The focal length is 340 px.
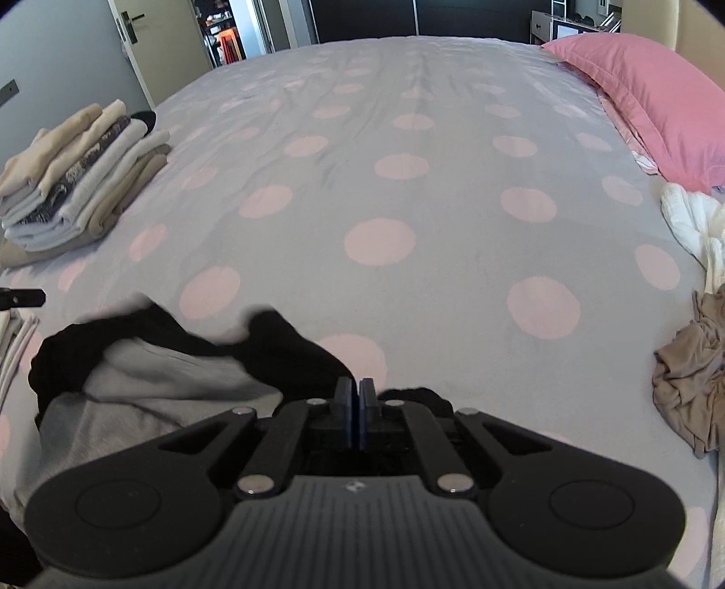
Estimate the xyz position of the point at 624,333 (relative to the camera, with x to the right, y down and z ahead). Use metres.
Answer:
(0.245, 0.025, 0.241)

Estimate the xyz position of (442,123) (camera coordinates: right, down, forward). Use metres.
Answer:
(0.141, -0.303, 0.497)

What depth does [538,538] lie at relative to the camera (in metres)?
0.039

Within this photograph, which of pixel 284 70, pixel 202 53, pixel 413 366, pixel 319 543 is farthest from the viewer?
pixel 202 53

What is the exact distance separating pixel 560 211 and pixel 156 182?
2.152ft

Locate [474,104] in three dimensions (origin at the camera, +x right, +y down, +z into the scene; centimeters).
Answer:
(22.1, -38.3, 54.0)

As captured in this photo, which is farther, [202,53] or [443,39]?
[202,53]

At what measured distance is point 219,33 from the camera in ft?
8.543

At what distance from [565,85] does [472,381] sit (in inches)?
33.70

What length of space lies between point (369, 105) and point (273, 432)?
651mm

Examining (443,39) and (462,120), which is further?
(443,39)

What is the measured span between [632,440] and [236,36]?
4141mm

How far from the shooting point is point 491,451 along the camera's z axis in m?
0.066

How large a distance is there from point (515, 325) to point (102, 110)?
763 mm

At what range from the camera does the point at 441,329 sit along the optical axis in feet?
0.903

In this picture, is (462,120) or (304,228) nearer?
(304,228)

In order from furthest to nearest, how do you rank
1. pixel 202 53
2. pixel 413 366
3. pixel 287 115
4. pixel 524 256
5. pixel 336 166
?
pixel 202 53, pixel 287 115, pixel 336 166, pixel 524 256, pixel 413 366

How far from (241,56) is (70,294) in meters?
3.723

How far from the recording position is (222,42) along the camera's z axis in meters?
2.681

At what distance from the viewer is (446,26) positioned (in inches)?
60.97

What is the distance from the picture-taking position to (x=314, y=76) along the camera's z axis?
2.511 feet

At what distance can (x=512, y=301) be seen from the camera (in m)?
0.281

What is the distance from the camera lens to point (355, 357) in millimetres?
271
